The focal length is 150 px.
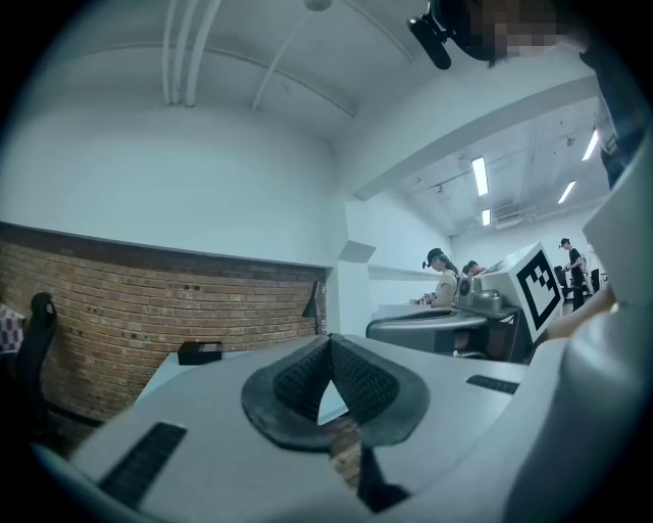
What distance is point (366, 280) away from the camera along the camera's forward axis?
1543 mm

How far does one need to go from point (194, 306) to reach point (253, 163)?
1.186 m

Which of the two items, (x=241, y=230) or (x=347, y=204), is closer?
(x=241, y=230)

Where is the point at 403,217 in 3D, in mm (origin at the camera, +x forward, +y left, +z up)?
(2586, -1358, 772)

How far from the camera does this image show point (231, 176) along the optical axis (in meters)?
0.977

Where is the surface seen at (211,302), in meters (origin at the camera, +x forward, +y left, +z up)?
(0.879, 0.792, -0.294)

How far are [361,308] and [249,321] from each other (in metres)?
0.987

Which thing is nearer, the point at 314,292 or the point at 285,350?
the point at 285,350

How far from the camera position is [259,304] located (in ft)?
3.538

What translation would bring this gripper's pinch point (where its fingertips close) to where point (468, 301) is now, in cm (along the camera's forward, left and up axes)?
(1.7, -14.0, 0.9)

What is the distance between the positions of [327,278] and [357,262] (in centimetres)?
34.7

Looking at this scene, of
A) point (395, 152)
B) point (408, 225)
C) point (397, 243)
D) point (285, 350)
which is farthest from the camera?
point (408, 225)

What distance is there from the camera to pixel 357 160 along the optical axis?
4.594 feet

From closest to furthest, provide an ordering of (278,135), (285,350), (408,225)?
(285,350) < (278,135) < (408,225)

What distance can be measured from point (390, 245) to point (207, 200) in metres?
2.096

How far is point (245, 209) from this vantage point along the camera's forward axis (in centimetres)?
101.2

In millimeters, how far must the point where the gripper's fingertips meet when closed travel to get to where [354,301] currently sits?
1347

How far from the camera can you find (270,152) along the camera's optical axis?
1222 mm

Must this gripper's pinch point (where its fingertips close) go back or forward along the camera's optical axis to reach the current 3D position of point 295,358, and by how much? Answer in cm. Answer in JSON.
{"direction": "back", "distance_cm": 3.9}

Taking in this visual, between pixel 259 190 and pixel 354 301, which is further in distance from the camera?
pixel 354 301

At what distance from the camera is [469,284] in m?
0.133

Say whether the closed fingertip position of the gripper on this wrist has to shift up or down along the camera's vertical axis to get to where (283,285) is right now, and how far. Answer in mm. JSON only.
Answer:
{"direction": "down", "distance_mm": 159}

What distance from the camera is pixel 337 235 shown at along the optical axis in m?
1.391

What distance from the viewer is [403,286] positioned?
2380 mm

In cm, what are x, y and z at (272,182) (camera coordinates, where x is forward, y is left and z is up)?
(118.7, 47.2, 65.6)

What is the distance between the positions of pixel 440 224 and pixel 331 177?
13.542ft

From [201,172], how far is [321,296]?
1431mm
